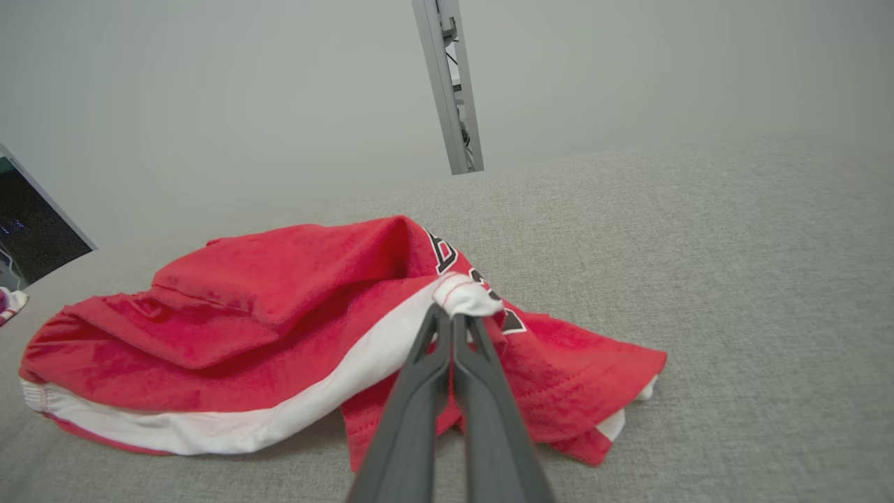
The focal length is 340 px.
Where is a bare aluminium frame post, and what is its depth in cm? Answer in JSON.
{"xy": [447, 84], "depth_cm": 60.3}
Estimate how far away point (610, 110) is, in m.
0.597
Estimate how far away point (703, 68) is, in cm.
53.9
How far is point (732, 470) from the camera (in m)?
0.119
